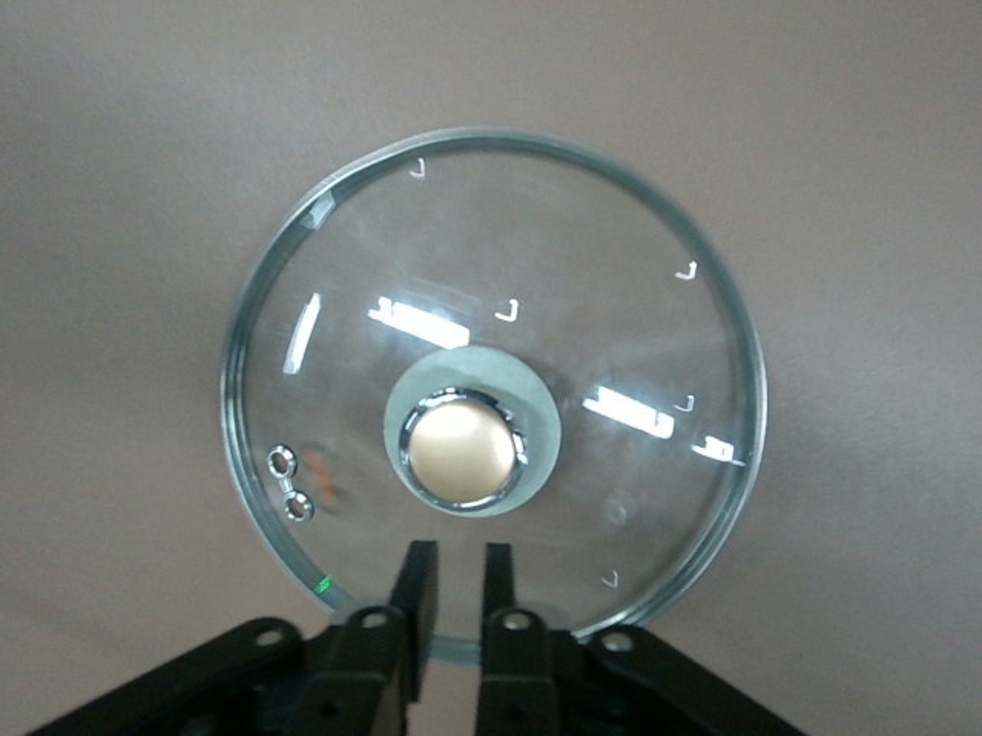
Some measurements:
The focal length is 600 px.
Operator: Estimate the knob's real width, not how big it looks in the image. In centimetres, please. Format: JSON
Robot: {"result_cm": 3.7}
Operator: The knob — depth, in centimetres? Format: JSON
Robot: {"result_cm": 21.0}
